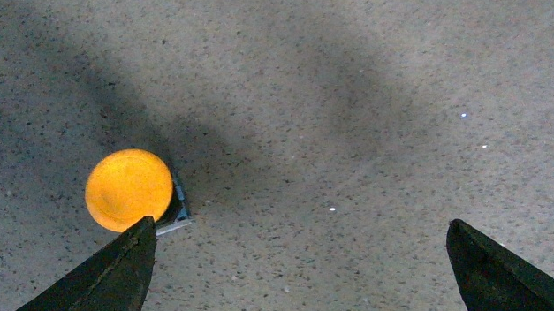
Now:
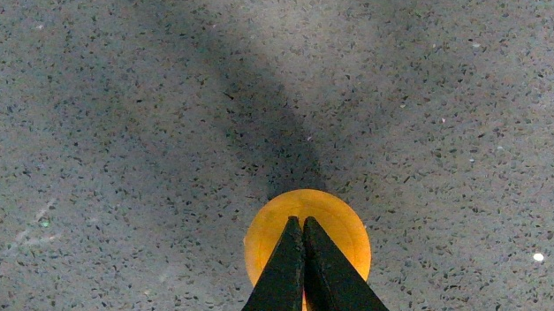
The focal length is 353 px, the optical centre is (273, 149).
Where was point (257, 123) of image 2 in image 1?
[125, 133]
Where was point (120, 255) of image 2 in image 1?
[7, 246]
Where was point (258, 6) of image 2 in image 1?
[126, 52]
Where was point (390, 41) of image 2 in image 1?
[222, 71]
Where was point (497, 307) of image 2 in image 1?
[307, 248]
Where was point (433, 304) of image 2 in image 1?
[261, 252]
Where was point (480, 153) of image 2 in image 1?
[288, 142]
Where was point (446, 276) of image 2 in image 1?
[270, 230]
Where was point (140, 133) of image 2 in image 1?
[28, 148]
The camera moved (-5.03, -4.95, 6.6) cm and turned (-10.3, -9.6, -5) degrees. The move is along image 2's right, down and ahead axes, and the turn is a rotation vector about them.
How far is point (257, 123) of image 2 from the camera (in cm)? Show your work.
Match in image 1: (125, 133)
Lens distortion: small
Without the rotation = (125, 133) rotated by (10.3, 9.6, 5) degrees = (192, 61)
Parallax in x = 192 - 257 = -65 px
Pixels from centre = 192 - 273 = -81 px
Depth = (focal length * move right - pixels from centre * move ahead) / parallax = (353 * (-5.03) - (-81) * 6.6) / (-65) = (-1775.59 - (-534.6)) / (-65) = -1240.99 / (-65) = 19.1 cm
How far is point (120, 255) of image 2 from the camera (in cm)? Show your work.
Match in image 1: (7, 246)
Lens distortion: small
Without the rotation = (7, 246) rotated by (10.3, 9.6, 5) degrees = (91, 156)
Parallax in y = 156 - 255 = -99 px
Pixels from centre = 156 - 149 = 7 px
Depth = (focal length * move down - pixels from centre * move ahead) / parallax = (353 * (-4.95) - 7 * 6.6) / (-99) = (-1747.35 - 46.2) / (-99) = -1793.55 / (-99) = 18.1 cm
